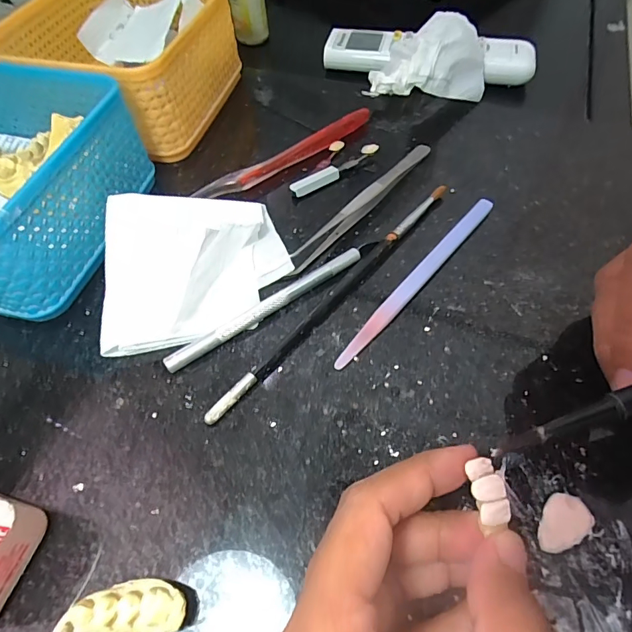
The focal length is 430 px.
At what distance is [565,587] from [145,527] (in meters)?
0.160

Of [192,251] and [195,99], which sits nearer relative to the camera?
[192,251]

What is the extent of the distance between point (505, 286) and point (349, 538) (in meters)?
0.161

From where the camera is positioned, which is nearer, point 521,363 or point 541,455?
point 541,455

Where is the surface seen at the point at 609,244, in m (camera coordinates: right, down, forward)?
(0.166, -0.041, 0.237)

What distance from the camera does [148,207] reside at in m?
0.236

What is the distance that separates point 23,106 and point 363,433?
0.289 metres

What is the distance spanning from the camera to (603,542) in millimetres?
161

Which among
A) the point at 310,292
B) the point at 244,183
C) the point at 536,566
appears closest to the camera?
the point at 536,566

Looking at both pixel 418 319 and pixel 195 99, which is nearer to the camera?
pixel 418 319

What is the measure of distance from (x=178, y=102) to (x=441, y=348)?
0.724ft

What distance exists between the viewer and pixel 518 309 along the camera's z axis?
0.217 metres

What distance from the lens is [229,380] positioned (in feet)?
0.677

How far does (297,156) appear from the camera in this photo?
28.1 centimetres

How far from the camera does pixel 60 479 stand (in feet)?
0.607

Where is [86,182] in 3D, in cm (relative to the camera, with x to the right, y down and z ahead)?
(-12.0, -7.0, 22.4)

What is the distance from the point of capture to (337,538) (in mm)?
117

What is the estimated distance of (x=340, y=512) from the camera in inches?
4.86

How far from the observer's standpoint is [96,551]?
6.72 inches

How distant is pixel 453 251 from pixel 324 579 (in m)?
0.182

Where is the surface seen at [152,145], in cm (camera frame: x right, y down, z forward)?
(-10.7, -11.2, 28.0)

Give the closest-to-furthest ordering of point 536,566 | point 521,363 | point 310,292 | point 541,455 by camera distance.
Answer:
point 536,566, point 541,455, point 521,363, point 310,292

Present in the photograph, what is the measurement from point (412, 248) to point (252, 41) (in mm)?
309
